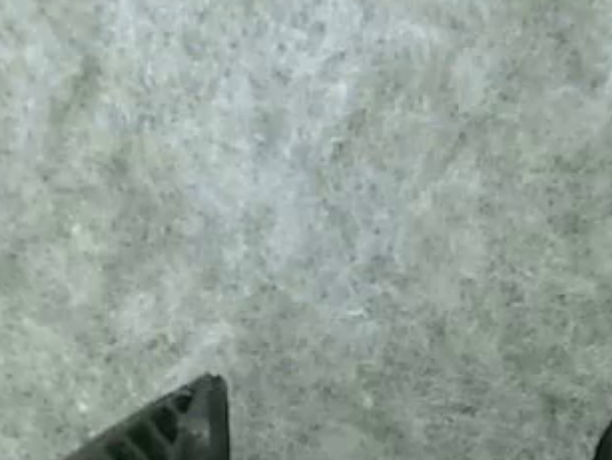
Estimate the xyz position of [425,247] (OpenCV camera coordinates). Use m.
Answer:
(0.019, 0.003, 0.140)

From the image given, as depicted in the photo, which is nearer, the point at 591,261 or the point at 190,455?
the point at 190,455

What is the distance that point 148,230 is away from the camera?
0.13 meters

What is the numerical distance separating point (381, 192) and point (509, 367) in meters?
0.03

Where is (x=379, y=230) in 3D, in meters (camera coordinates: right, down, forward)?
(0.011, 0.000, 0.138)

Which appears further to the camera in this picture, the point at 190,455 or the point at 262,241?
the point at 262,241

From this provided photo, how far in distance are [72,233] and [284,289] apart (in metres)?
0.03

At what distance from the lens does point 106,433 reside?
0.11m

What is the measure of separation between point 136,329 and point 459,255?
0.05 metres

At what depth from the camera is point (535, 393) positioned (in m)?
0.14

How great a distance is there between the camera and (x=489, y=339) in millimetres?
141

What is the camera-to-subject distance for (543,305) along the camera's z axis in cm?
14.3

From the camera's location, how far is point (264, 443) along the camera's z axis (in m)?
0.13

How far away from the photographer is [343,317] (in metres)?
0.14

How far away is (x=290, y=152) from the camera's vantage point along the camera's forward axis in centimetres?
13.6

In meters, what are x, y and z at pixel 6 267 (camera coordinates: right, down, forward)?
(-0.042, 0.005, 0.125)

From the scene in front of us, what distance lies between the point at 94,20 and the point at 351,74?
0.04 metres

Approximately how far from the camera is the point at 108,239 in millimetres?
128

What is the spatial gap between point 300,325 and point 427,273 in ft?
0.07
